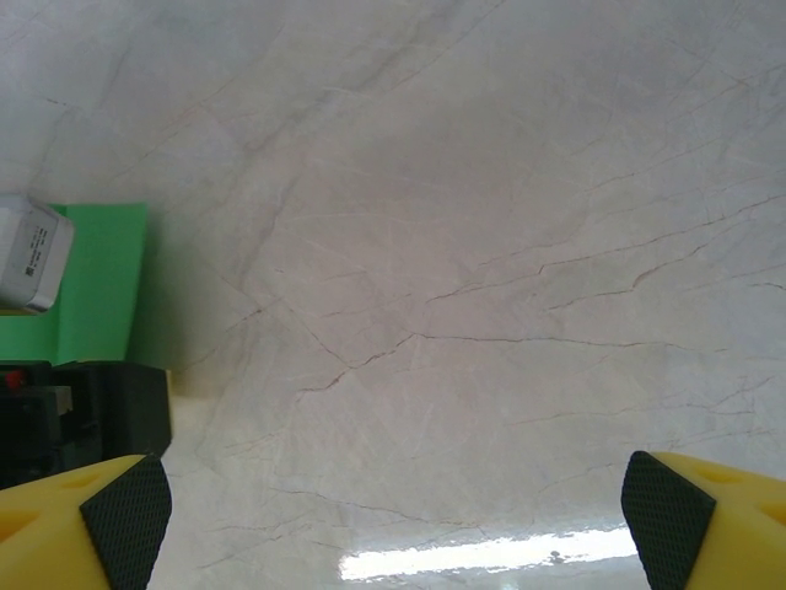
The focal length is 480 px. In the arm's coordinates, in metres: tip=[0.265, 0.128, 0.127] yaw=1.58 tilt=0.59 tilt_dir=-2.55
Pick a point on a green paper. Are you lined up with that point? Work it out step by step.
Green paper: pixel (105, 283)
Spot straight below the gripper: (492, 386)
Error right in the picture: about -0.220 m
Error up in the picture: about 0.051 m
Picture right, in the arm's axes = (cos(yaw), sin(yaw)) = (cos(1.58), sin(1.58)) = (-0.009, 1.000)
Picture up, in the arm's axes = (-sin(yaw), cos(yaw)) = (-1.000, -0.009)
Move = error right * picture right + error up * picture up = -0.220 * (-0.009, 1.000) + 0.051 * (-1.000, -0.009) = (-0.049, -0.220) m
Target = tip + move = (0.265, 0.128) + (-0.049, -0.220) = (0.216, -0.092) m
Distance to move = sqrt((-0.049)^2 + (-0.220)^2) = 0.225 m
Lined up (within 0.02 m)? 0.225 >= 0.02, so no
